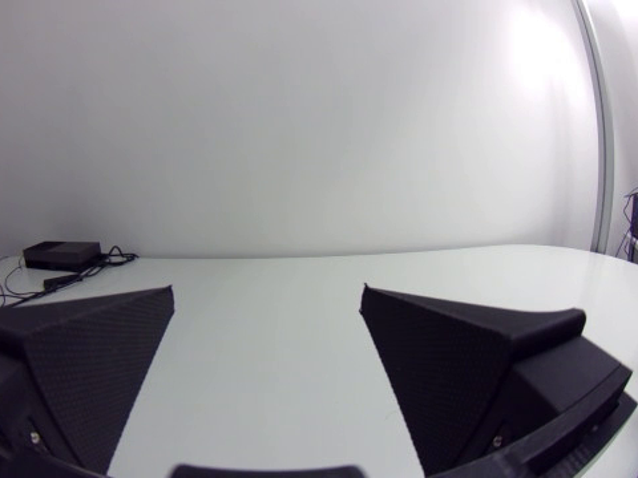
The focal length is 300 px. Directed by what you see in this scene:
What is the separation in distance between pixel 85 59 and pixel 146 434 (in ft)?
3.08

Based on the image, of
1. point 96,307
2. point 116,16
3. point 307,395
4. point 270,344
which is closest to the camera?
point 96,307

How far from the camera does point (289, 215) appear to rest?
0.78 metres

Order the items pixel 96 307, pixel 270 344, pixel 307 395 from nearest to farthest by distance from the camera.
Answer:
pixel 96 307
pixel 307 395
pixel 270 344

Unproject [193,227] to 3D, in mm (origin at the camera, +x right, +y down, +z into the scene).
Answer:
(-331, -27, 752)

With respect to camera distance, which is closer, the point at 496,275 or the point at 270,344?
the point at 270,344

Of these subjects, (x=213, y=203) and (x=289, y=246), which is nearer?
(x=213, y=203)

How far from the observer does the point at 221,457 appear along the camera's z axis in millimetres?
214

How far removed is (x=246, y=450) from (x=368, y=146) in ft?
2.35

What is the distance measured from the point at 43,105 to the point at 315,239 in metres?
0.95

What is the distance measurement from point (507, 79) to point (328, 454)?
1.09 metres

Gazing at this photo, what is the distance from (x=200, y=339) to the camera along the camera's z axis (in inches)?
16.02

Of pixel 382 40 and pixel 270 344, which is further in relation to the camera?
pixel 382 40

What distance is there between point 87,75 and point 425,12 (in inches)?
40.28

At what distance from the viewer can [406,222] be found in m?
0.83

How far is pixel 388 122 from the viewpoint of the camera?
750 mm

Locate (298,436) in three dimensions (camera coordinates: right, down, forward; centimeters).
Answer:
(-1.1, 19.4, 25.1)

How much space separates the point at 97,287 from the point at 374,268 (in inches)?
25.30

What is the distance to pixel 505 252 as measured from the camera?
2.619ft

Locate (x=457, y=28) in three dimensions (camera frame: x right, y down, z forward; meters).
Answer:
(0.470, -0.625, 0.699)

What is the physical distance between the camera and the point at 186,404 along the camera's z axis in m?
0.28

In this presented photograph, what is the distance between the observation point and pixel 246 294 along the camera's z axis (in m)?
0.57

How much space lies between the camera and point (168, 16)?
0.58m
